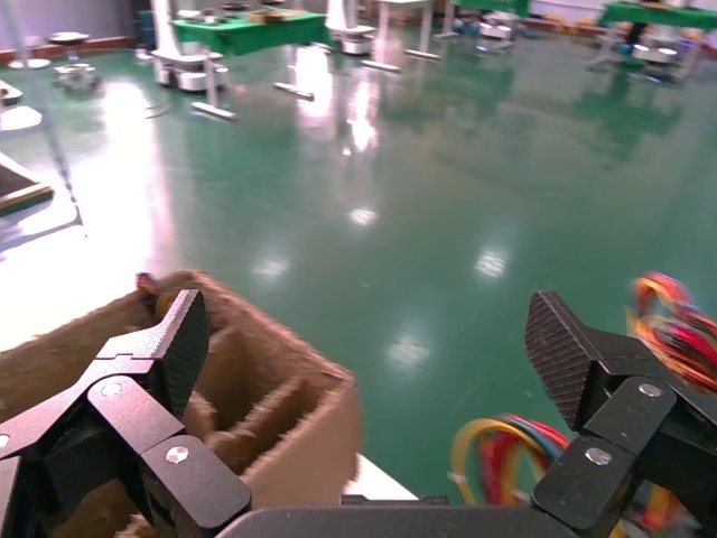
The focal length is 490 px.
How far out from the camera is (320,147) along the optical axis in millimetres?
3483

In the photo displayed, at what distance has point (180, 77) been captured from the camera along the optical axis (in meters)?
4.43

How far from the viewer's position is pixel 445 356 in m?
1.86

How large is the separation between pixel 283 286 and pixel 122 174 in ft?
5.22

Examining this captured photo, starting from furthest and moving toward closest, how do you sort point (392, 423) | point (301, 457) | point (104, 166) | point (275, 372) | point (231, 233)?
1. point (104, 166)
2. point (231, 233)
3. point (392, 423)
4. point (275, 372)
5. point (301, 457)

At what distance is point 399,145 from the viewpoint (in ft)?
11.69

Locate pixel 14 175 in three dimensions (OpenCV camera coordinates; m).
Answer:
(-1.347, -0.366, 1.831)

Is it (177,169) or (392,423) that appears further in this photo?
(177,169)

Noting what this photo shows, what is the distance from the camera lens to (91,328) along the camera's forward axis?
1.597 feet

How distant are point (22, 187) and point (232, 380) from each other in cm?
170.0

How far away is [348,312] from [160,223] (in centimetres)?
120.4

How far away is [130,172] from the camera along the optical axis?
3.04 m

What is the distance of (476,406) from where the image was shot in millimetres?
1684

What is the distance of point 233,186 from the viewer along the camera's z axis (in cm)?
293.4

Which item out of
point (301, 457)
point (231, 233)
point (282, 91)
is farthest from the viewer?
point (282, 91)

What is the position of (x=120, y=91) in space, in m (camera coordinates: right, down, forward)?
(-2.229, -1.661, 4.451)

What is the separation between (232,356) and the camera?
1.734ft

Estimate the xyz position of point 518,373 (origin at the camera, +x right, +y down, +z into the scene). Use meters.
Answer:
(0.578, 0.382, 1.804)

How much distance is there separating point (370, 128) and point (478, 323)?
2261 mm

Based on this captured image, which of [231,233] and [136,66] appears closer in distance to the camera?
[231,233]

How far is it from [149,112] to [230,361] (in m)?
4.08

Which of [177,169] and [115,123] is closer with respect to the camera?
[177,169]

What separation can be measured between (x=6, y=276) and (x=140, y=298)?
0.67 meters
